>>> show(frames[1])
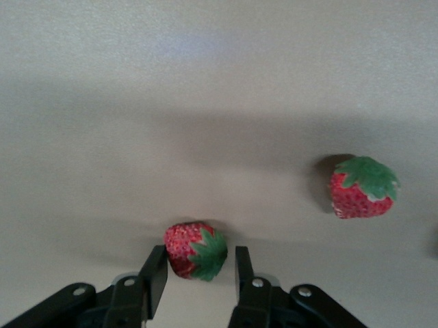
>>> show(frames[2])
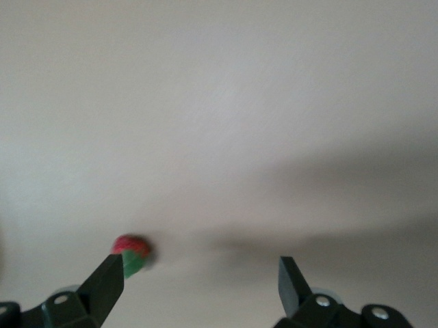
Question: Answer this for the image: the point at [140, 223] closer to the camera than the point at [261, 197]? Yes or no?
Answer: no

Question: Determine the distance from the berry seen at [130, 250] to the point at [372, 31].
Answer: roughly 25cm

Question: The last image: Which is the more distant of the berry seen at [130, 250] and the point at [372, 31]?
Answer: the berry seen at [130, 250]

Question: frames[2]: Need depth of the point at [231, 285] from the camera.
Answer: roughly 22cm

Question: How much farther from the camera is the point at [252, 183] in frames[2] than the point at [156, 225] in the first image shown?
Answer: 4cm

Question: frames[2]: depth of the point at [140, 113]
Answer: roughly 23cm

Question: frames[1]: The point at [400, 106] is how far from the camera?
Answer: roughly 14cm

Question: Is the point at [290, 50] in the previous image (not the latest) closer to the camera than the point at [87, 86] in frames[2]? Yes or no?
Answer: yes

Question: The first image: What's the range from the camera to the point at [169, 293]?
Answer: roughly 18cm

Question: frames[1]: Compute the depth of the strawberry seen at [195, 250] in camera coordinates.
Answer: roughly 15cm

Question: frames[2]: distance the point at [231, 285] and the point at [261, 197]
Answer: roughly 8cm

